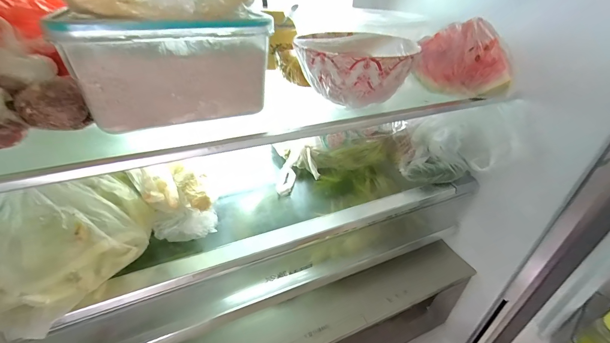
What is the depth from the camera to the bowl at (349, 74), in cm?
39.1
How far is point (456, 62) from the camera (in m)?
0.381
